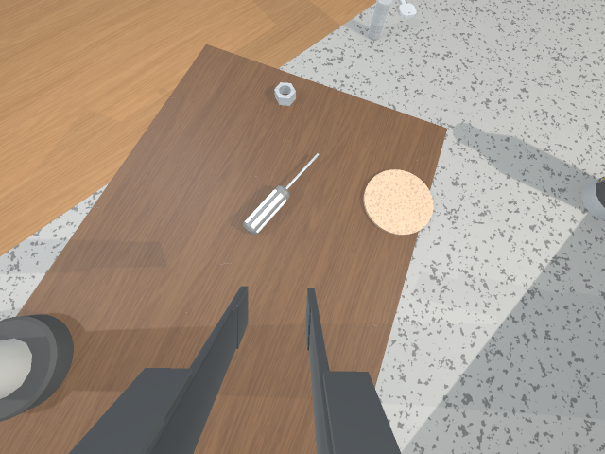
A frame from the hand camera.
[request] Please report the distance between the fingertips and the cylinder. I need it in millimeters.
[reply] 420
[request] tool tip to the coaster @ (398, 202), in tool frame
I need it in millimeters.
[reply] right by 138 / up by 56 / forward by 155
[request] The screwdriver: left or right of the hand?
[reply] left
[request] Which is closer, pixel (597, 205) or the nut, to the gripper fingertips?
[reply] nut
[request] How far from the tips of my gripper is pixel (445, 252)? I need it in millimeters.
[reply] 234
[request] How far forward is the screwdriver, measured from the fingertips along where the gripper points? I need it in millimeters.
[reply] 135
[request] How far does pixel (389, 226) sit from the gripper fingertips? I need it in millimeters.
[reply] 192
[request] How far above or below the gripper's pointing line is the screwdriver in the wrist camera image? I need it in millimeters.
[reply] up by 54
